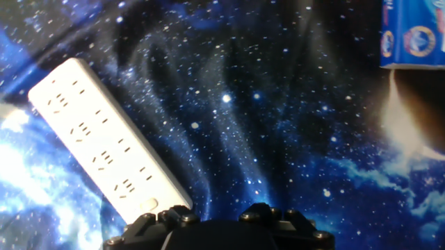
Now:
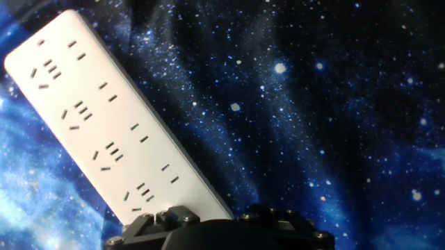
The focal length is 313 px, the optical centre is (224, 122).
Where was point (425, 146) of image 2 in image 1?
[334, 157]
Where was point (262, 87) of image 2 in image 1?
[214, 111]
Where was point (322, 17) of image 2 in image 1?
[258, 59]
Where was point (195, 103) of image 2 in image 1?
[165, 122]
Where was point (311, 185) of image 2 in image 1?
[249, 182]
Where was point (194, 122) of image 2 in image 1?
[165, 135]
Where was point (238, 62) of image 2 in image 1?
[197, 92]
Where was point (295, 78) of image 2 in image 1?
[237, 105]
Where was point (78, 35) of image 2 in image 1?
[79, 76]
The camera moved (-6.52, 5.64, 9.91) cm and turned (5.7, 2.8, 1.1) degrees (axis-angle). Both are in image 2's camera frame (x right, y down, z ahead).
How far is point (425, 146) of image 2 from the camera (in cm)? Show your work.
Same point in image 1: (334, 157)
Lens distortion: small
Corrected for the turn = (334, 157) rotated by (-5.7, -2.8, -1.1) degrees = (320, 186)
Parallax in x = 320 - 425 = -105 px
Pixels from centre = 320 - 224 = 96 px
Depth = (focal length * move right - pixels from centre * move ahead) / parallax = (313 * (-6.52) - 96 * 9.91) / (-105) = (-2040.76 - 951.36) / (-105) = -2992.12 / (-105) = 28.5 cm
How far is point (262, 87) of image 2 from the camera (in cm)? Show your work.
Same point in image 1: (214, 111)
Lens distortion: small
Corrected for the turn = (214, 111) rotated by (-5.7, -2.8, -1.1) degrees = (199, 143)
Parallax in x = 199 - 262 = -63 px
Pixels from centre = 199 - 224 = -25 px
Depth = (focal length * move right - pixels from centre * move ahead) / parallax = (313 * (-6.52) - (-25) * 9.91) / (-63) = (-2040.76 - (-247.75)) / (-63) = -1793.01 / (-63) = 28.5 cm
